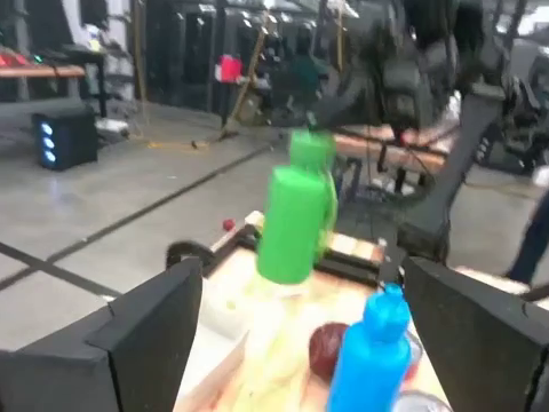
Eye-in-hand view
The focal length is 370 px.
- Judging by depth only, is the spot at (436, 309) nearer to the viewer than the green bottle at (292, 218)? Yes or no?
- yes
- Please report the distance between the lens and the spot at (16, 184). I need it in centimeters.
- 297.8 centimeters
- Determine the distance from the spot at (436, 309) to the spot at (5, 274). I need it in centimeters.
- 242.8 centimeters
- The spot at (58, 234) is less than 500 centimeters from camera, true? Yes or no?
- yes
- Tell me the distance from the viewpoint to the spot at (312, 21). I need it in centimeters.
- 451.0 centimeters
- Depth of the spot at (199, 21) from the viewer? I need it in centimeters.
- 485.6 centimeters
